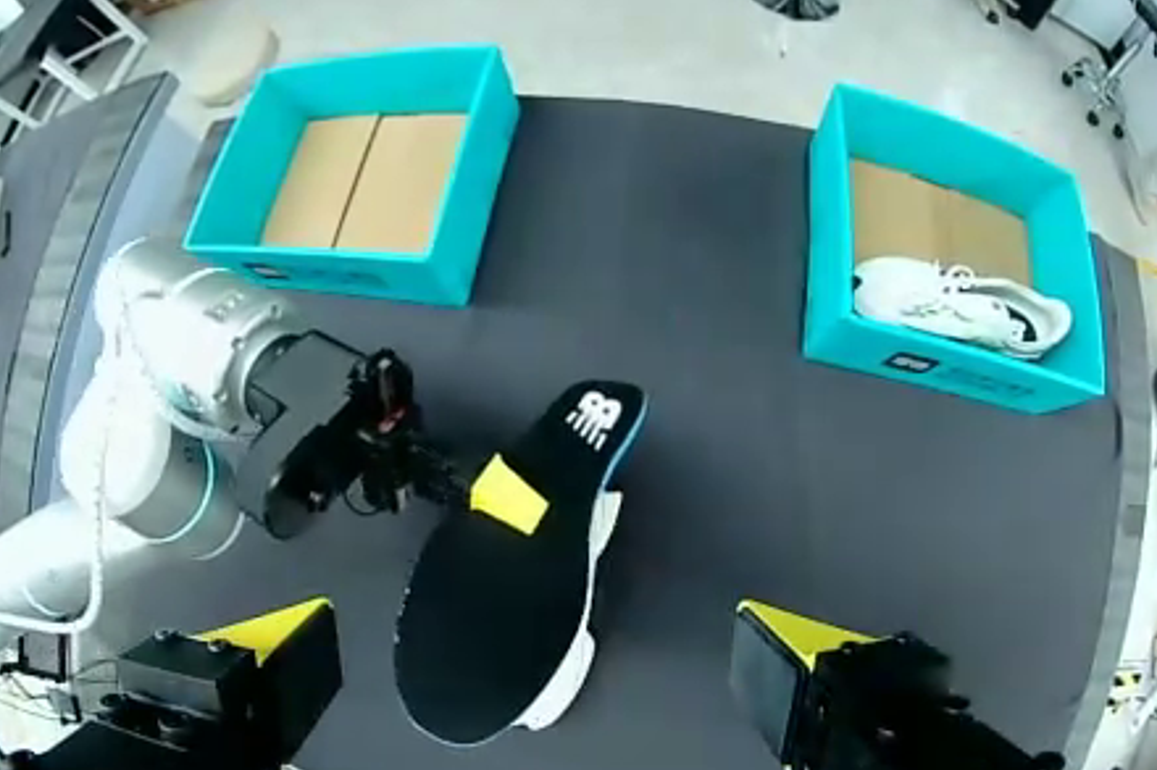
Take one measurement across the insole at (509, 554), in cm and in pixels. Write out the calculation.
Actual size ≈ 7.9 cm
Endpoints: (436, 533), (584, 577)
Size in the image = sqrt((584 - 436)^2 + (577 - 533)^2) = 154 px
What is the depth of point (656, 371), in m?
0.600
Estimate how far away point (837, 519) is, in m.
0.540
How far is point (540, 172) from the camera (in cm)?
66.3
